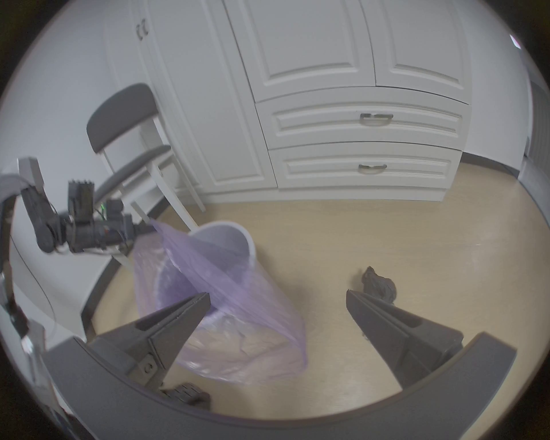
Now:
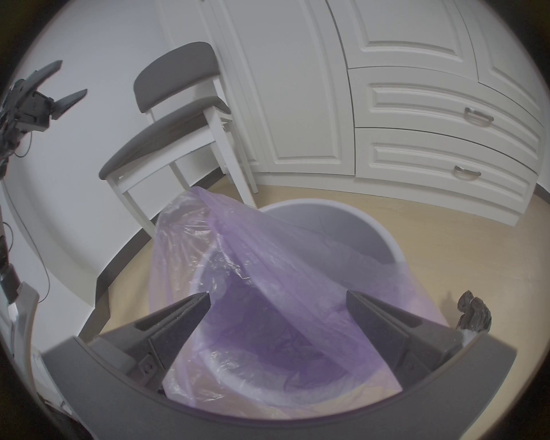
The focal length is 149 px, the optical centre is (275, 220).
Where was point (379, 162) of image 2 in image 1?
[294, 173]
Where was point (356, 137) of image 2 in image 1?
[270, 157]
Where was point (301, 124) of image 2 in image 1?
[228, 152]
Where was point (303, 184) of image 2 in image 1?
[241, 199]
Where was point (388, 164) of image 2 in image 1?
[301, 174]
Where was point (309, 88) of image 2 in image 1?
[229, 122]
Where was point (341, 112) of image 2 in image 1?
[256, 139]
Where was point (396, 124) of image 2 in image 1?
[300, 142]
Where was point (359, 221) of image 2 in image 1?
[240, 232]
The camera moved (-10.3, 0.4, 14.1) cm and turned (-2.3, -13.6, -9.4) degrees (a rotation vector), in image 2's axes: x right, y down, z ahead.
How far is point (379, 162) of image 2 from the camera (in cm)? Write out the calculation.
In image 1: (294, 173)
Lens distortion: too large to triangulate
Depth ≈ 42.1 cm
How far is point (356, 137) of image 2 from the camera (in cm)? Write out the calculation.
In image 1: (270, 157)
Lens distortion: too large to triangulate
Depth ≈ 41.1 cm
